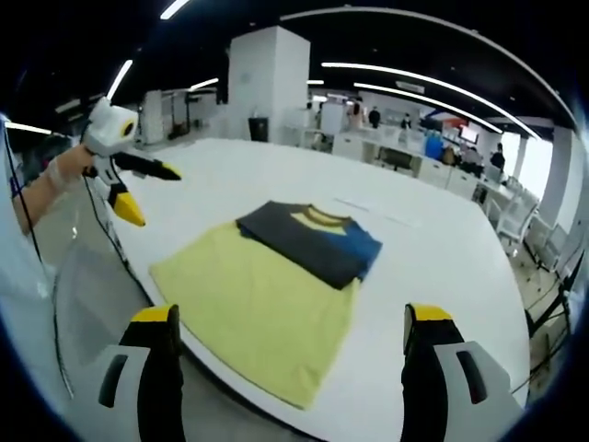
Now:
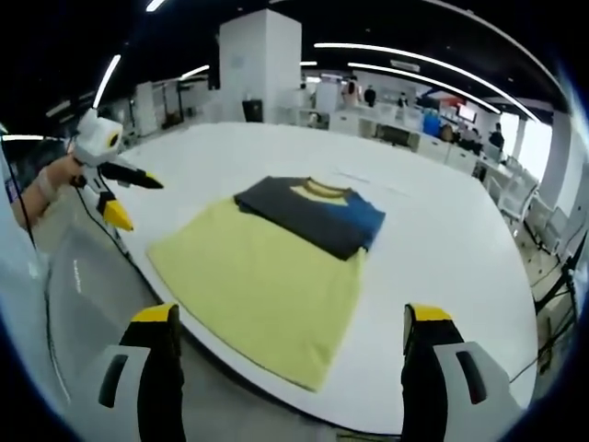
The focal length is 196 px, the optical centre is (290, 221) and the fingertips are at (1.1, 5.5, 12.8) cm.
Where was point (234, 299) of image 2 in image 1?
[232, 322]
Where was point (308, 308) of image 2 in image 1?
[302, 334]
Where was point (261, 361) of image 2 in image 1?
[256, 380]
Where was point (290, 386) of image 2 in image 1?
[281, 404]
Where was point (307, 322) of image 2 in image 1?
[300, 347]
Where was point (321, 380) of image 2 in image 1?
[310, 400]
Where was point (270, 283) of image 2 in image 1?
[267, 308]
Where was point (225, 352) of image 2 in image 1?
[222, 369]
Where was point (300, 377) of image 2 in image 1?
[291, 396]
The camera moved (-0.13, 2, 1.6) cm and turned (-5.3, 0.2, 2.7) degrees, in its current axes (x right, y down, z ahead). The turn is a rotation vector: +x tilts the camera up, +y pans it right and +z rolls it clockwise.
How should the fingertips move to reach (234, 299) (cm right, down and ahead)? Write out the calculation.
Match in image 1: (232, 322)
Lens distortion: too large to triangulate
Depth by eye: about 25.3 cm
Right of the camera: about -8.0 cm
Down from the camera: about 11.1 cm
From the fingertips = (right, down, depth) - fingertips = (-8.0, 11.1, 25.3) - (1.1, 5.5, 12.8) = (-9.1, 5.6, 12.5) cm
Would closing now pinch that exact spot? no
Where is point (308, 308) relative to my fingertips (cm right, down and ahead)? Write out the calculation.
Match in image 1: (302, 334)
Lens distortion: too large to triangulate
Depth by eye: about 24.5 cm
Right of the camera: about 2.4 cm
Down from the camera: about 11.9 cm
From the fingertips = (right, down, depth) - fingertips = (2.4, 11.9, 24.5) - (1.1, 5.5, 12.8) = (1.3, 6.4, 11.7) cm
Would closing now pinch that exact spot? no
